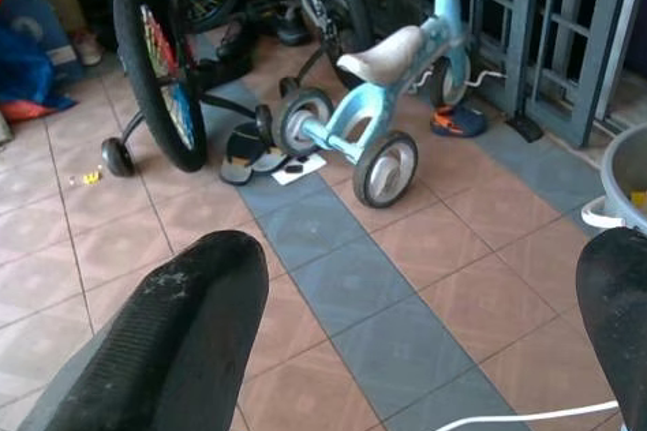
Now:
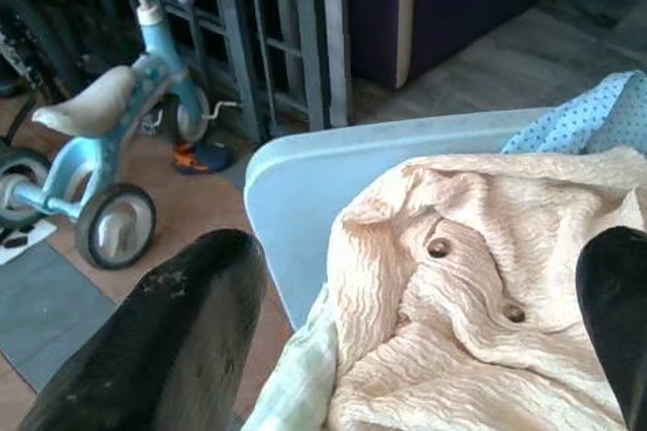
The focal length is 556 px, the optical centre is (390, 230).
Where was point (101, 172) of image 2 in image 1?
[381, 119]
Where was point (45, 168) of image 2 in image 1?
[328, 109]
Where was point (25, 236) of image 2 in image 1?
[301, 165]
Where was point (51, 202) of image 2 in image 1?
[331, 139]
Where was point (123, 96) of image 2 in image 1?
[411, 52]
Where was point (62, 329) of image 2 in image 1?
[327, 250]
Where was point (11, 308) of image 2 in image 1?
[288, 224]
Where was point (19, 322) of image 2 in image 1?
[293, 237]
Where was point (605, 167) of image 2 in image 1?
out of view
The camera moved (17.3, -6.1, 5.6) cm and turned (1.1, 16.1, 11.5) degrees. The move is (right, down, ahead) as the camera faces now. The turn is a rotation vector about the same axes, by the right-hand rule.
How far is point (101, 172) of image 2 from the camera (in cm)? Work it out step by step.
In image 1: (381, 119)
Lens distortion: small
Without the rotation = (381, 119) rotated by (-1.1, -16.1, -11.5) degrees = (199, 145)
Disparity in x = 199 - 101 = 98 px
Pixels from centre = 199 - 390 = -191 px
Depth = (focal length × move right - pixels from centre × move ahead) / disparity = (556 × 17.3 - (-191) × 5.6) / 98 = (9618.8 - (-1069.6)) / 98 = 10688.4 / 98 = 109.1 cm
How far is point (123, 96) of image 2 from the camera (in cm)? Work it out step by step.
In image 1: (411, 52)
Lens distortion: small
Without the rotation = (411, 52) rotated by (-1.1, -16.1, -11.5) degrees = (217, 72)
Disparity in x = 217 - 123 = 94 px
Pixels from centre = 217 - 390 = -173 px
Depth = (focal length × move right - pixels from centre × move ahead) / disparity = (556 × 17.3 - (-173) × 5.6) / 94 = (9618.8 - (-968.8)) / 94 = 10587.6 / 94 = 112.6 cm
